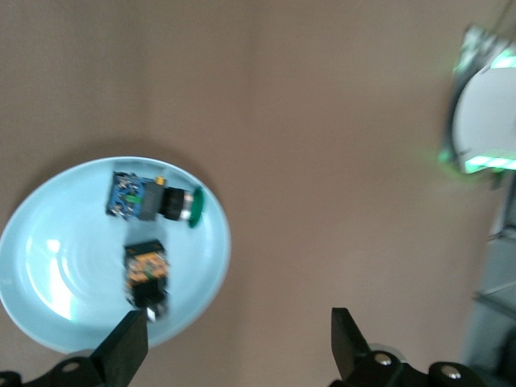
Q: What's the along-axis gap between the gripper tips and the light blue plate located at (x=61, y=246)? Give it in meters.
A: 0.099
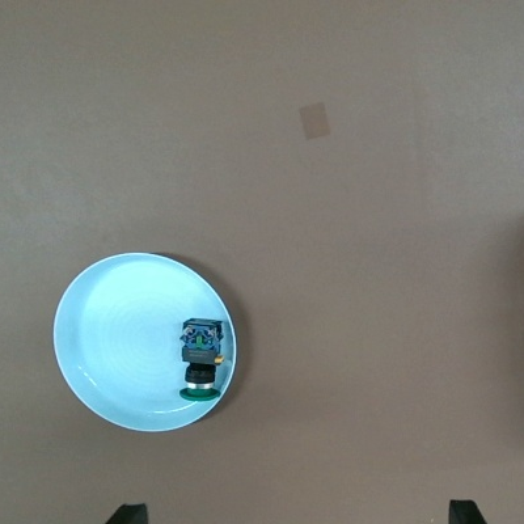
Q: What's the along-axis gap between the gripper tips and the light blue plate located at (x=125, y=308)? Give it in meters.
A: 0.360
